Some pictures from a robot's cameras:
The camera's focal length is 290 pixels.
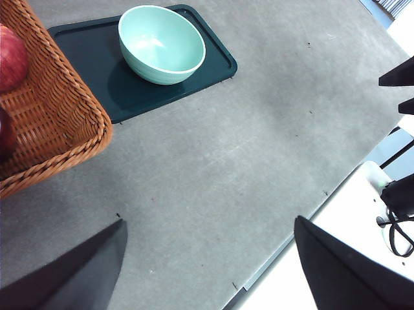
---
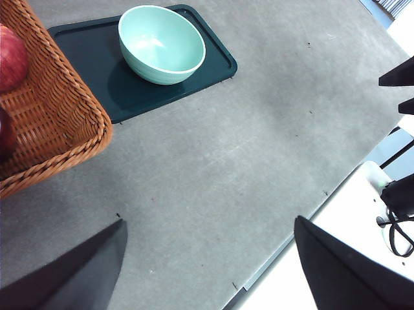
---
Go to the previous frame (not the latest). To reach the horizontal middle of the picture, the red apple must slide right.
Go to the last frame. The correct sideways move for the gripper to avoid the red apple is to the right.
